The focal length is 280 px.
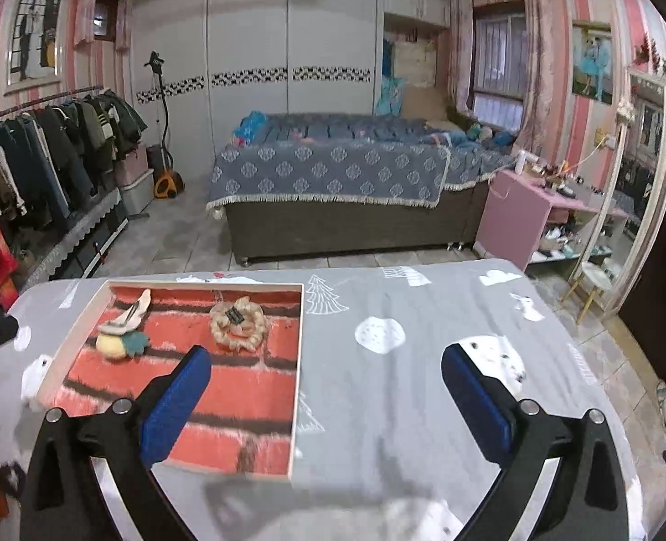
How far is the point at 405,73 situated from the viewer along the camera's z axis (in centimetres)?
280.0

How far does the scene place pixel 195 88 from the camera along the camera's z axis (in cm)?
245.6

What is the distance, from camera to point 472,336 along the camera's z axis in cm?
31.9

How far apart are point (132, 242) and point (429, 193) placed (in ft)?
7.410

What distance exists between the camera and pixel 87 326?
0.293 m

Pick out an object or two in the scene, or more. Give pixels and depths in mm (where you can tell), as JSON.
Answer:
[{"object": "clip", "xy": [124, 330], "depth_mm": 271}, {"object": "mirror", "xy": [634, 184]}, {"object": "tray", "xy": [295, 344]}, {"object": "grey cloth", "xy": [415, 367], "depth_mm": 290}]

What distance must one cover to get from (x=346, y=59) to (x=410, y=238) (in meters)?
2.387

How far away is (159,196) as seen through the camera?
2.592m

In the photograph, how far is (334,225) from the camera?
1.599 m

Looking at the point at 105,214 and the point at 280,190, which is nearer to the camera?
the point at 280,190

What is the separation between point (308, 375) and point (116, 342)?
0.771 feet

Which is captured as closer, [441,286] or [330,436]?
[330,436]

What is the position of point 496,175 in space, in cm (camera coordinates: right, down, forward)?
(104.2, -59.6, 149.7)

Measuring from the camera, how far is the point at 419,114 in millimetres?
3019

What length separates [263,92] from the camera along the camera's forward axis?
2.679 meters

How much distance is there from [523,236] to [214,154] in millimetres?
3238

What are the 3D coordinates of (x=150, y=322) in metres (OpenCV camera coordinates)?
(-0.255, 0.073, 0.331)

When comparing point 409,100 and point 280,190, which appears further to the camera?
point 409,100
